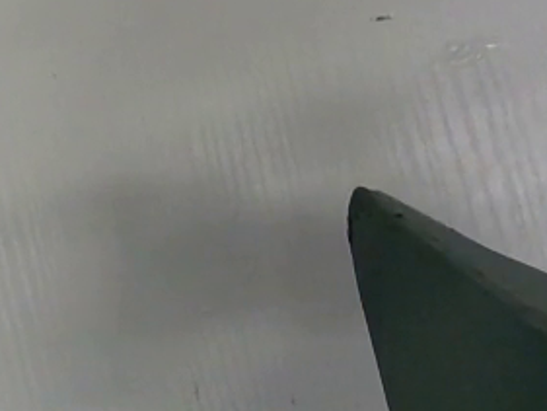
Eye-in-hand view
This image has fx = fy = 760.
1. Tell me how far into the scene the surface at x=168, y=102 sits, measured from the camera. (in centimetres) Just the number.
22.4
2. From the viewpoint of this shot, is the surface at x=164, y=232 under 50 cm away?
Yes.
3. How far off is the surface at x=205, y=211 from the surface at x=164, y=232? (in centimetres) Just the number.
1.4
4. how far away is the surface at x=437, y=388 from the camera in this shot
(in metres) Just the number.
0.117
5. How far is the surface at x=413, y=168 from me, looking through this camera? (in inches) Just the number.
8.6
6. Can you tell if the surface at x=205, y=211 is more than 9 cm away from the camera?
Yes.
